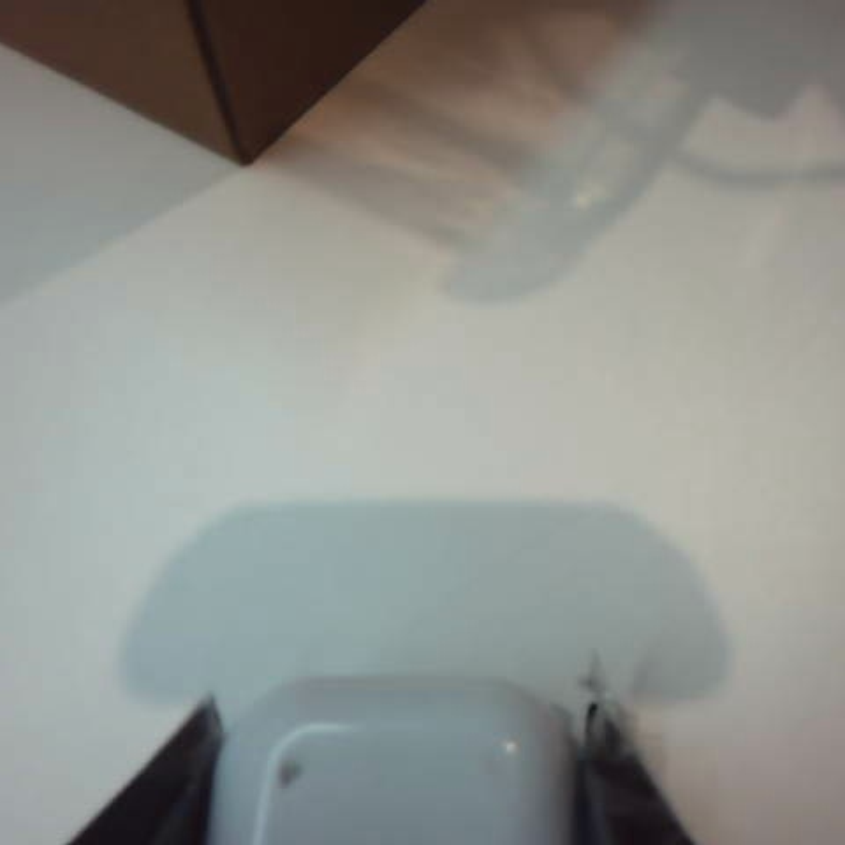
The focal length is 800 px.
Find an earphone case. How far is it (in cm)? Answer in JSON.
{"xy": [395, 759], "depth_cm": 8.4}
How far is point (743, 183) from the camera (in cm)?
15.8
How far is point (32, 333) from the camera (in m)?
0.140
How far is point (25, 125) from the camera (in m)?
0.162
